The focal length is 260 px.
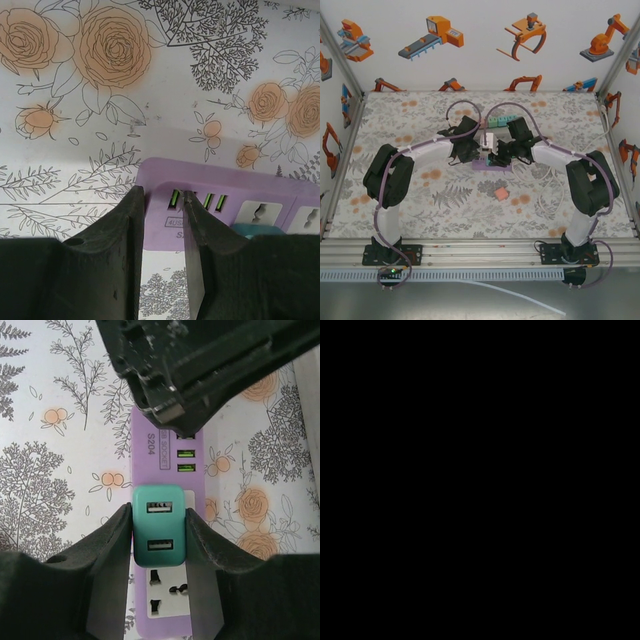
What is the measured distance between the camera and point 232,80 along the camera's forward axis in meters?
0.163

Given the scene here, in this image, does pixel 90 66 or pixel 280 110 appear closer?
pixel 90 66

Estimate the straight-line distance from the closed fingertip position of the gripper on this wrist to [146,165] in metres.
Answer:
0.023

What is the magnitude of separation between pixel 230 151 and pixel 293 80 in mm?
64

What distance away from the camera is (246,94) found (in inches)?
6.68

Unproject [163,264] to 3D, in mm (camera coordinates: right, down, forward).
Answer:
(2, 83, 208)

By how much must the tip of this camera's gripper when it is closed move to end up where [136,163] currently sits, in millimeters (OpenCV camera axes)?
(-16, -17, 16)

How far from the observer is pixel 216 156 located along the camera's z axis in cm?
18.2

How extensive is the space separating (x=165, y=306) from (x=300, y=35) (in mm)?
235

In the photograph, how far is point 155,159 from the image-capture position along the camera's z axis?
0.547ft

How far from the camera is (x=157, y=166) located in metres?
0.159

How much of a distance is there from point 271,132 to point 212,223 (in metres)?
0.123

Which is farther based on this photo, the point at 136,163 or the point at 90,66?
the point at 136,163

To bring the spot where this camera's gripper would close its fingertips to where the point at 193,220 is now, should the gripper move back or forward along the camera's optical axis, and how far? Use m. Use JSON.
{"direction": "back", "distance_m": 0.054}

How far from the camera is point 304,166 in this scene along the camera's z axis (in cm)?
21.3

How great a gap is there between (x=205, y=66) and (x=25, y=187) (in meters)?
0.126

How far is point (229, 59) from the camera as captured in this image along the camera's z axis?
157 mm

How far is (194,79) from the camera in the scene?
155 mm

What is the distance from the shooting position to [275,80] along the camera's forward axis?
17.2 centimetres

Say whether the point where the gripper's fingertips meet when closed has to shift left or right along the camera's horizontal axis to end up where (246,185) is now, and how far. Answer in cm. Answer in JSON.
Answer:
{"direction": "right", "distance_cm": 5.3}

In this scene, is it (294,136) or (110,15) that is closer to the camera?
(110,15)

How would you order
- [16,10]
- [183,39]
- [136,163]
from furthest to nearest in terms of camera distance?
1. [136,163]
2. [183,39]
3. [16,10]

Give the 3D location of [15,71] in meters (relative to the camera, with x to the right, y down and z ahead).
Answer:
(-0.070, -0.043, 0.125)

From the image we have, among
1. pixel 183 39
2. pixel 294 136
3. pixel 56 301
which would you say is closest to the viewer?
pixel 56 301

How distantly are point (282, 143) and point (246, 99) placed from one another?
5.2 cm

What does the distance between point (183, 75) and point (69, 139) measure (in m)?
0.075

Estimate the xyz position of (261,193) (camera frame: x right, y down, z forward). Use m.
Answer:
(0.062, 0.020, 0.159)
